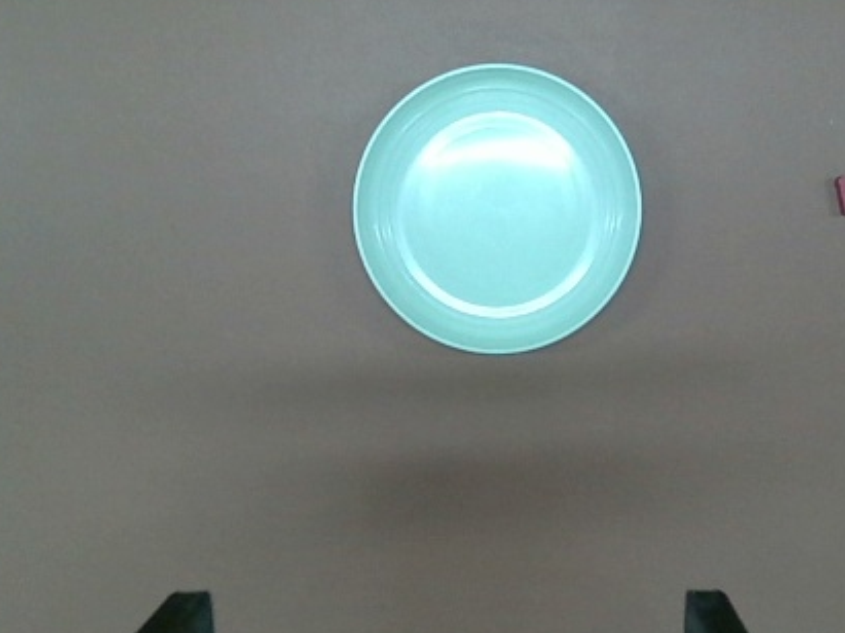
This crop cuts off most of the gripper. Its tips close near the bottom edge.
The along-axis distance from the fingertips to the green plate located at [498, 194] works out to 41.0 cm.
